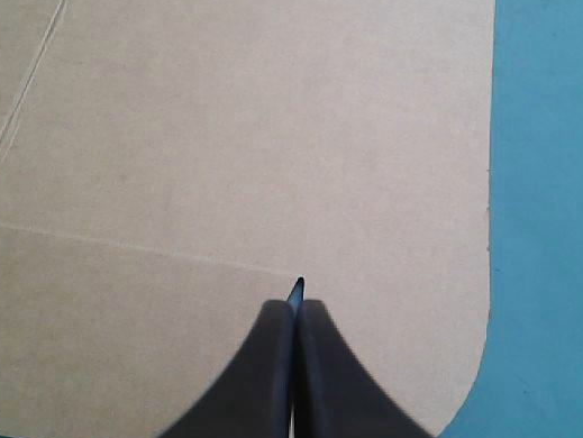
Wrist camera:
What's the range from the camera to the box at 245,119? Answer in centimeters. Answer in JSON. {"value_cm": 33.0}
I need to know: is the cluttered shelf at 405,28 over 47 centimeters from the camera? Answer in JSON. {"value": null}
